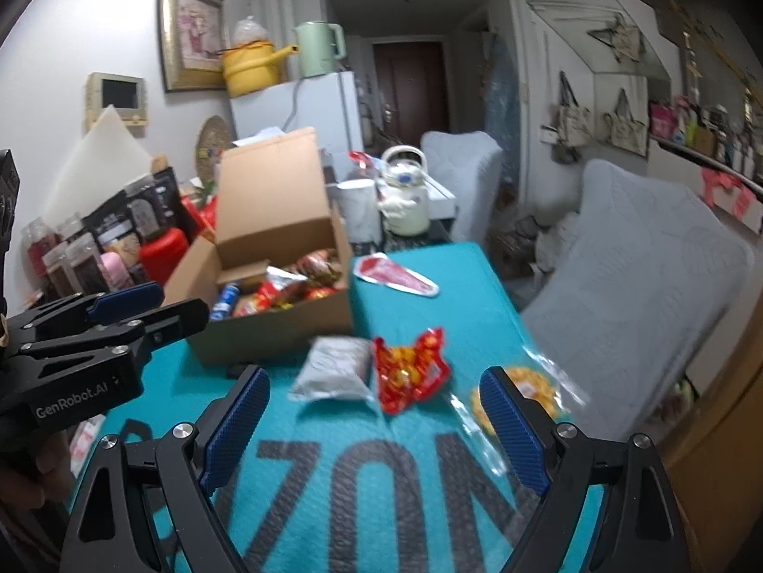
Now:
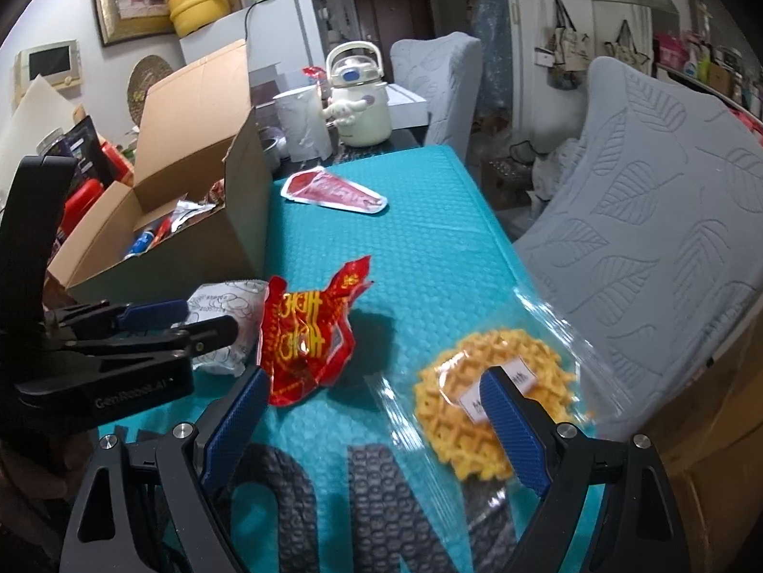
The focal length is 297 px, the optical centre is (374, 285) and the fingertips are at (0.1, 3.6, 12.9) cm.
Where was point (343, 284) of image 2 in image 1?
[426, 343]
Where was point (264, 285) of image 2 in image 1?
[368, 342]
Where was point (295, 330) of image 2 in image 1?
[402, 369]
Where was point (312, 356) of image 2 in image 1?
[416, 384]
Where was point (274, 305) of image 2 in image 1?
[383, 355]
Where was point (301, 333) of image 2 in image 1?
[406, 371]
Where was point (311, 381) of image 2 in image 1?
[411, 397]
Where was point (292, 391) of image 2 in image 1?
[398, 403]
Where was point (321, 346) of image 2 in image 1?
[420, 378]
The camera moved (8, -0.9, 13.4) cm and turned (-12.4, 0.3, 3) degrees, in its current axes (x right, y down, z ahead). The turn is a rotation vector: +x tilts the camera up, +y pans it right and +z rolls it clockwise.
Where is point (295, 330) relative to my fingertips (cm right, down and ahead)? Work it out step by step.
Match in image 1: (402, 369)
Lens distortion: small
Without the rotation = (402, 369) rotated by (12.4, -0.3, -3) degrees = (402, 301)
Disparity in x = 402 - 295 = 107 px
Pixels from centre = 402 - 374 = 28 px
Depth = (focal length × move right - pixels from centre × move ahead) / disparity = (297 × 8 - 28 × 13.4) / 107 = (2376 - 375.2) / 107 = 2000.8 / 107 = 18.7 cm
Right of the camera ≈ -5.2 cm
Down from the camera ≈ 2.9 cm
Offset = (right, down, depth) - fingertips = (-5.2, 2.9, 18.7) - (0.1, 3.6, 12.9) = (-5.3, -0.7, 5.8) cm
Between the fingers? no
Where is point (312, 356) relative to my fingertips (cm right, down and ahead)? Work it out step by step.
Match in image 1: (416, 384)
Lens distortion: small
Without the rotation = (416, 384) rotated by (12.4, -0.3, -3) degrees = (416, 314)
Disparity in x = 416 - 312 = 104 px
Pixels from centre = 416 - 374 = 42 px
Depth = (focal length × move right - pixels from centre × move ahead) / disparity = (297 × 8 - 42 × 13.4) / 104 = (2376 - 562.8) / 104 = 1813.2 / 104 = 17.4 cm
Right of the camera ≈ -3.8 cm
Down from the camera ≈ 4.4 cm
Offset = (right, down, depth) - fingertips = (-3.8, 4.4, 17.4) - (0.1, 3.6, 12.9) = (-3.9, 0.8, 4.5) cm
Between the fingers? no
